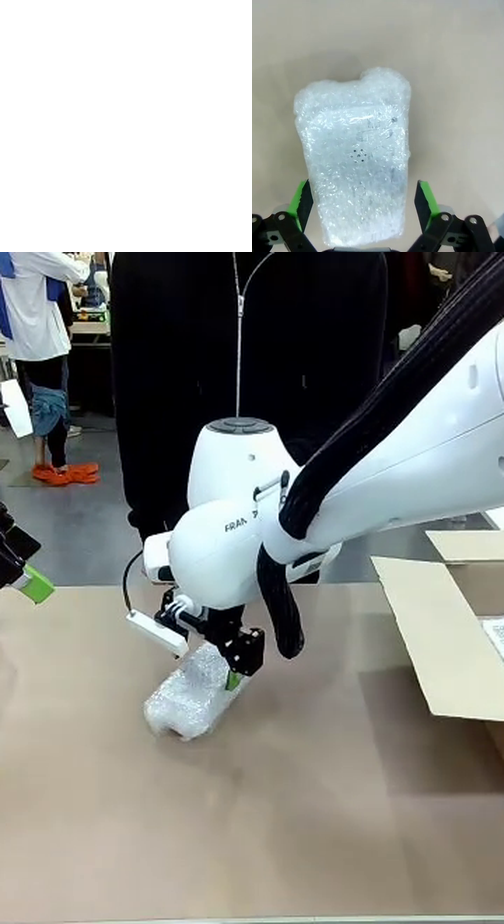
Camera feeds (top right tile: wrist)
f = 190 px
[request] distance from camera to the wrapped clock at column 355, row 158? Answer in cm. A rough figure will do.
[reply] 13 centimetres, roughly.
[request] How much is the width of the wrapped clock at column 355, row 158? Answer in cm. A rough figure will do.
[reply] Around 8 centimetres across.
